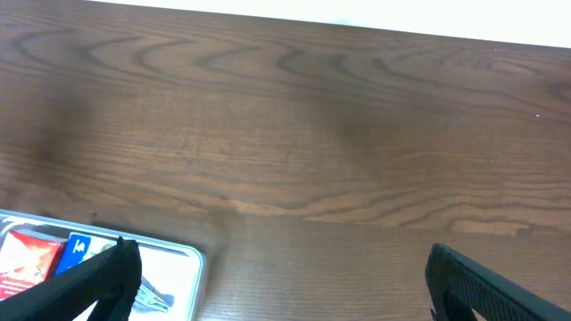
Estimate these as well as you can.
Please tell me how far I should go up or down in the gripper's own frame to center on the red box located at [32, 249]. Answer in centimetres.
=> Down: 17.5 cm
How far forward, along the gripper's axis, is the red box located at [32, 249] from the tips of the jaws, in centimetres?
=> 19.9 cm
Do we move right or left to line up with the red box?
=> Left
